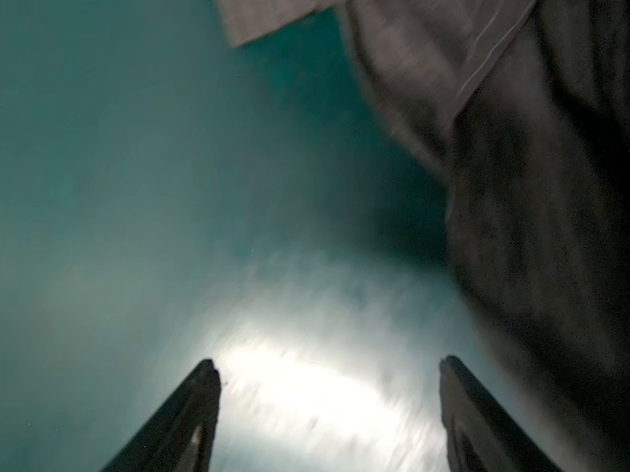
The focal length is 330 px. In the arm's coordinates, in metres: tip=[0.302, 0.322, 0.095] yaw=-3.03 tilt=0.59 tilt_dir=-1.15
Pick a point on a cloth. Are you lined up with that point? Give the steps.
Cloth: at (564, 52)
Where the gripper would land: (347, 309)
Offset right in the image ~ 0.105 m
Offset up in the image ~ 0.117 m
Image right, in the arm's axes = (cos(yaw), sin(yaw)) = (cos(-3.03), sin(-3.03)) = (-0.994, -0.111)
Image up, in the arm's axes = (-sin(yaw), cos(yaw)) = (0.111, -0.994)
Move = offset right * image right + offset up * image up = 0.105 * (-0.994, -0.111) + 0.117 * (0.111, -0.994) = (-0.091, -0.128) m
New position = tip + move = (0.302, 0.322) + (-0.091, -0.128) = (0.211, 0.194) m
Length of the move = sqrt((-0.091)**2 + (-0.128)**2) = 0.157 m
Lined up (within 0.02 m)? 0.157 >= 0.02, so no
